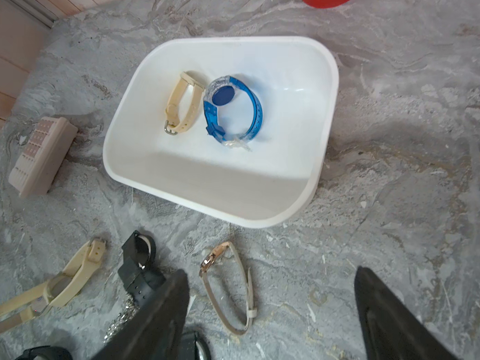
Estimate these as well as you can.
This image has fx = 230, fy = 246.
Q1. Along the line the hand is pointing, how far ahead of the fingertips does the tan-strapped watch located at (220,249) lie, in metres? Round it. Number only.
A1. 0.10

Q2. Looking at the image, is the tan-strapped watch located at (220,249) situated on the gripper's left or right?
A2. left

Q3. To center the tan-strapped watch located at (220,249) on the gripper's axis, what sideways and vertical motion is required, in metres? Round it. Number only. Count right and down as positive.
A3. -0.05, 0.09

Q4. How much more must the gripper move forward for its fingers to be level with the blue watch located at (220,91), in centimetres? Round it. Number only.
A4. 22

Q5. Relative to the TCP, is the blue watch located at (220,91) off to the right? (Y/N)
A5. N

